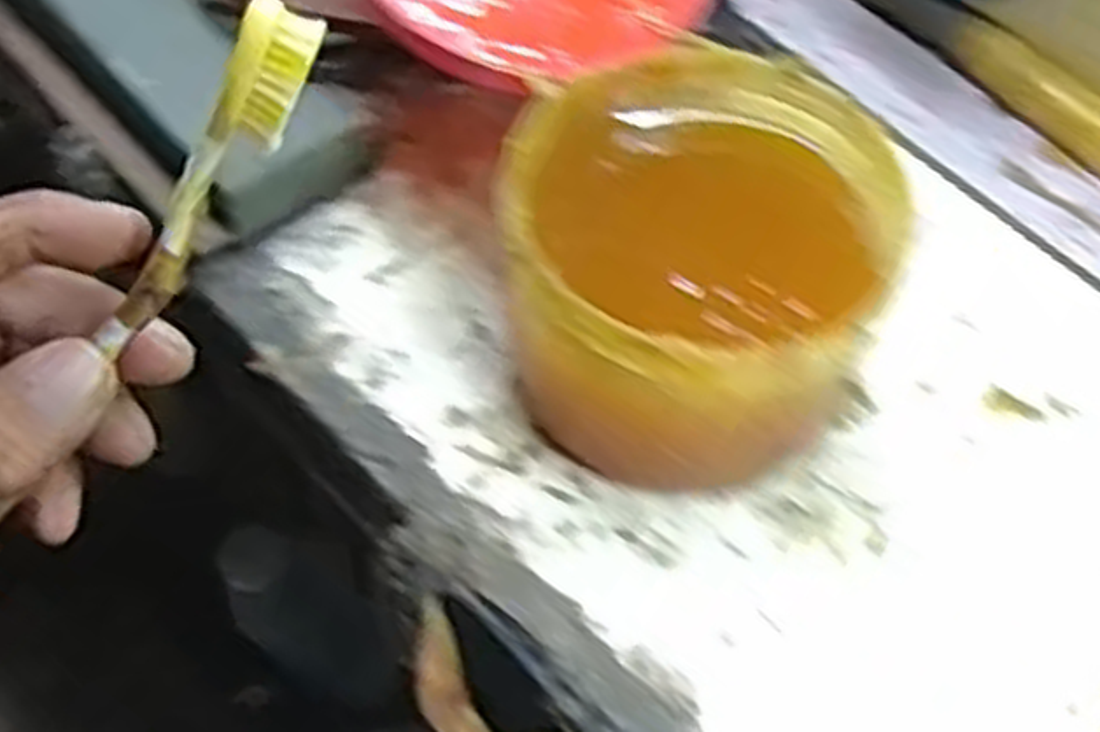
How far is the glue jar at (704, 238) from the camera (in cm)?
42.4
